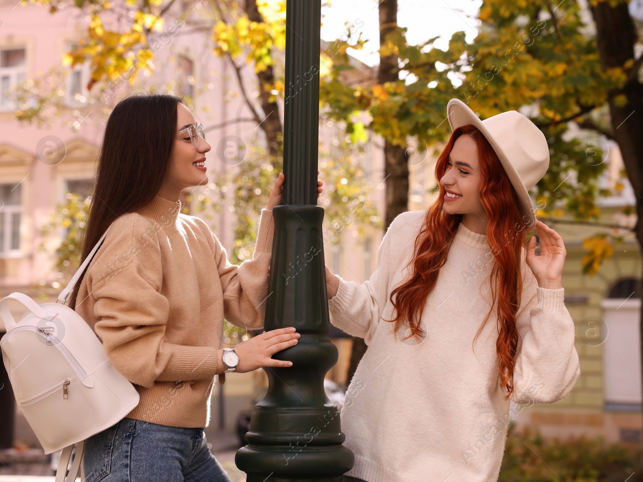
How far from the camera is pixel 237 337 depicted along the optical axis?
7774 millimetres

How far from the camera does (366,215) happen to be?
11585 mm

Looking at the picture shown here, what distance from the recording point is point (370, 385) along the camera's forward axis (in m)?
2.70

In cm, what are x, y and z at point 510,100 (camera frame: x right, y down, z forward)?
(141, -104, 564)

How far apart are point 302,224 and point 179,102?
2.05 ft

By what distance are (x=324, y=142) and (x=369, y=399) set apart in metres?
9.42

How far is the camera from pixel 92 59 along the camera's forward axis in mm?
7357

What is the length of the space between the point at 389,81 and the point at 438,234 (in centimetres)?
373

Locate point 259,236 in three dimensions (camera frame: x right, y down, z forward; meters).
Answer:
(-0.22, -0.01, 2.75)

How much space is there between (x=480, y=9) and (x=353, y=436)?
4.73 meters

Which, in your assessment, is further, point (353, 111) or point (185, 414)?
point (353, 111)

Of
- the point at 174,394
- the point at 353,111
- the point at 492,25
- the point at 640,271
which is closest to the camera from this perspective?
the point at 174,394

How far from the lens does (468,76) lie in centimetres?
539

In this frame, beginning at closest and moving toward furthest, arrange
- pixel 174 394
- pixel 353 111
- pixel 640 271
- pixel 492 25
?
pixel 174 394, pixel 353 111, pixel 492 25, pixel 640 271

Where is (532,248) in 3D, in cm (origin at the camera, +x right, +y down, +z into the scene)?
(73, 3, 263)

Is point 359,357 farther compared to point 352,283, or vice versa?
point 359,357

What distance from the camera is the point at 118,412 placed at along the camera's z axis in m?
2.24

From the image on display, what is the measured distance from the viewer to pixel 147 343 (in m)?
2.24

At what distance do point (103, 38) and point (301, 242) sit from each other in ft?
18.6

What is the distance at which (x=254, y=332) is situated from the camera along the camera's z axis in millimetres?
6879

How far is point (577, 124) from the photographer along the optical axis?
771 centimetres

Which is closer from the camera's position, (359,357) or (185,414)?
(185,414)

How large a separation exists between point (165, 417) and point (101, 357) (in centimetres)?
27
